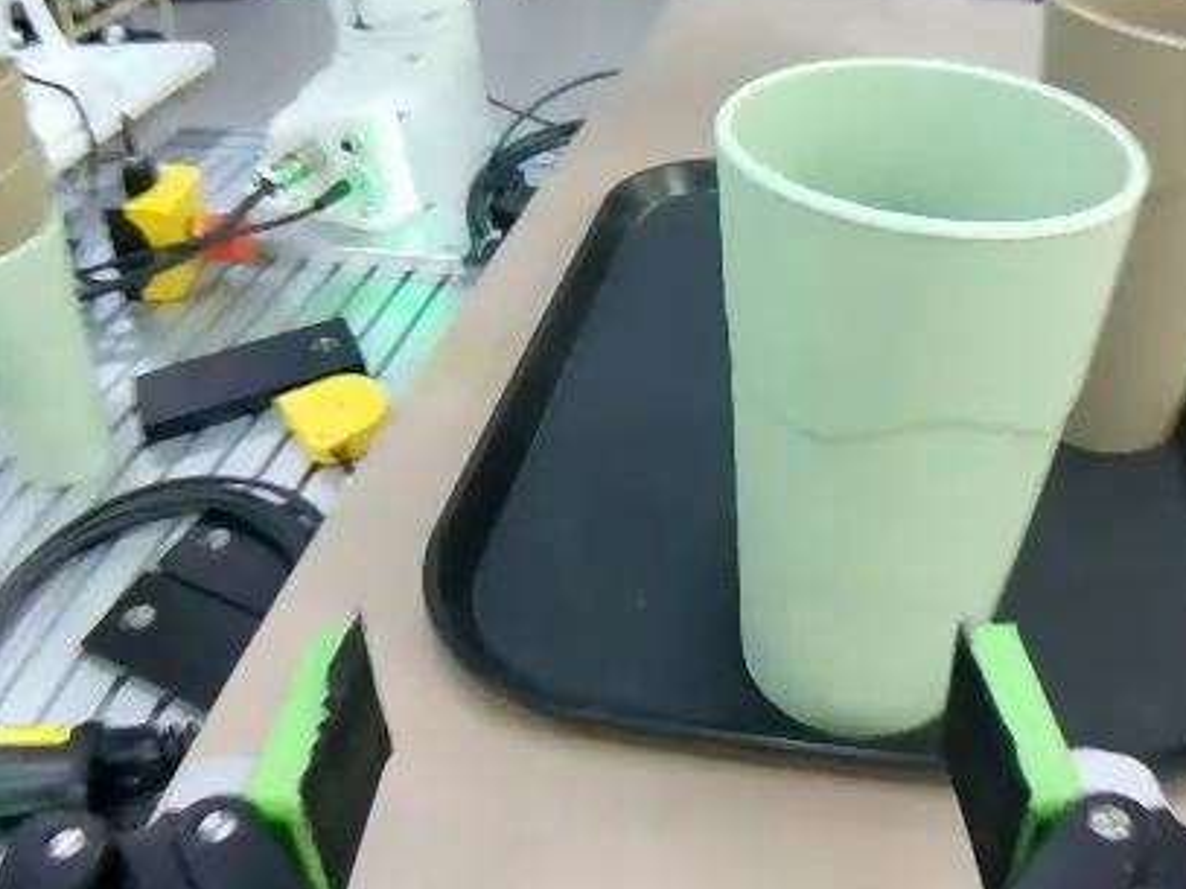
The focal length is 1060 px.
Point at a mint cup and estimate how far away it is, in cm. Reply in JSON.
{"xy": [960, 310], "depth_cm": 18.0}
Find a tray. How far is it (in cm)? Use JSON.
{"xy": [578, 552], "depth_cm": 33.1}
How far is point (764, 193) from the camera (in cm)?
18.7
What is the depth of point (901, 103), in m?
0.239
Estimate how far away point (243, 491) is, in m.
0.535
